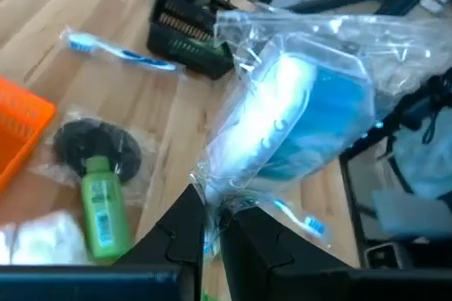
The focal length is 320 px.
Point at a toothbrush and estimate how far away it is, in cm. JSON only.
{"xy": [84, 42], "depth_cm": 42.9}
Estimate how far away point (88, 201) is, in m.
0.299
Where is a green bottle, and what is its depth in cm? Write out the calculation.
Pixel: (110, 240)
Opposite edges: (85, 211), (122, 203)
Size in pixels = sqrt((122 - 85)^2 + (211 - 203)^2) = 38 px
True size ≈ 3.6 cm
Depth = focal length * true size / size in pixels = 320 * 3.6 / 38 = 30.3 cm
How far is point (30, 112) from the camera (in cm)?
30.3
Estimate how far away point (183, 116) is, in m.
0.450
